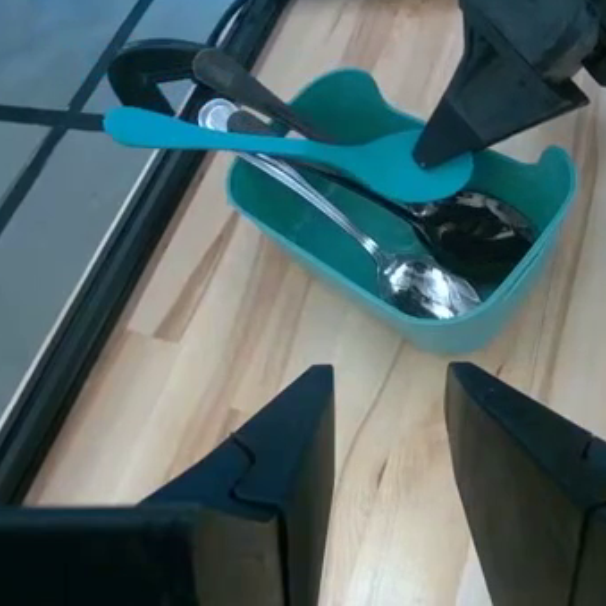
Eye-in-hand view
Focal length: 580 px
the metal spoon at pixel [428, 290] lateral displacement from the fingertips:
right: 2.8 centimetres
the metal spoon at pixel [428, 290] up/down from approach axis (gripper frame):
down: 3.7 centimetres
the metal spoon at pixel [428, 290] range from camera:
27.0 centimetres
